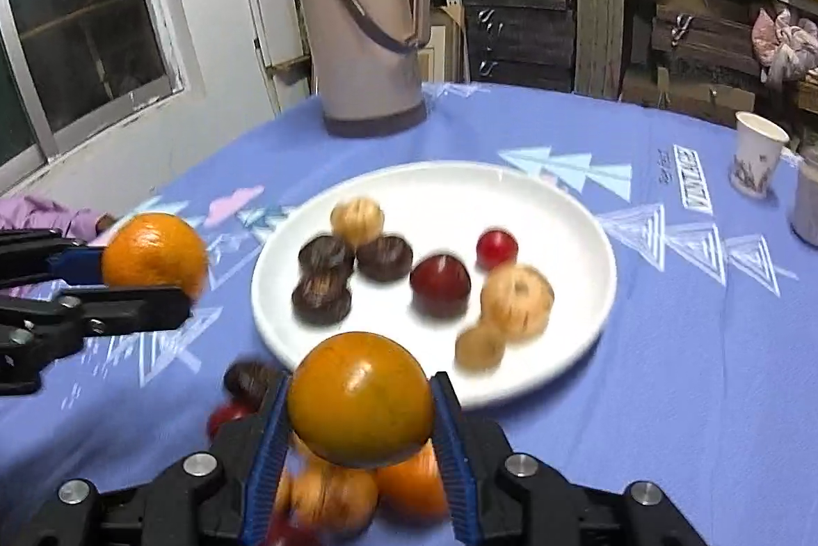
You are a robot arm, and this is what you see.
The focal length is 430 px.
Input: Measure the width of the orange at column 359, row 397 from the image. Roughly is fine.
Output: ~4 cm
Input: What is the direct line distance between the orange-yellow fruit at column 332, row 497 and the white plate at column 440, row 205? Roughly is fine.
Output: ~28 cm
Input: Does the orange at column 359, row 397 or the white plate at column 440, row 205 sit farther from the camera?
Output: the white plate
